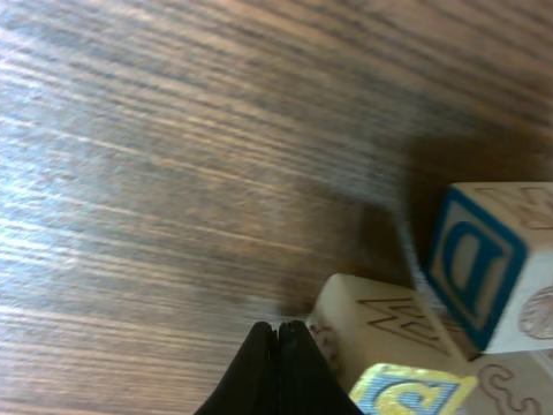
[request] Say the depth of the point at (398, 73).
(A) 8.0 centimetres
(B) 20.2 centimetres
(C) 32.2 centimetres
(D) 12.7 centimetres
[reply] A
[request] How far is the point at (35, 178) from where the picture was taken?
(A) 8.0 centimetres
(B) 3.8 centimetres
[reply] A
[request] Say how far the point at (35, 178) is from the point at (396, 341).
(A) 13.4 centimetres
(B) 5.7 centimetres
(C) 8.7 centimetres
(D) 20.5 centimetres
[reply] C
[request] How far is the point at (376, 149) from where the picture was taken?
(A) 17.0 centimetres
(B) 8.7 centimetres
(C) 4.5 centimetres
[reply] B
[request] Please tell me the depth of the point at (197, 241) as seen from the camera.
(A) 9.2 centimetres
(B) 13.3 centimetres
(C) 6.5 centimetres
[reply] A
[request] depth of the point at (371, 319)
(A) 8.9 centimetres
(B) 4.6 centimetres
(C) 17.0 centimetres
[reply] A
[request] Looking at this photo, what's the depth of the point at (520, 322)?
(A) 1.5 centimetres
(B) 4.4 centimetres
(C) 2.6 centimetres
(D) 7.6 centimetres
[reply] D
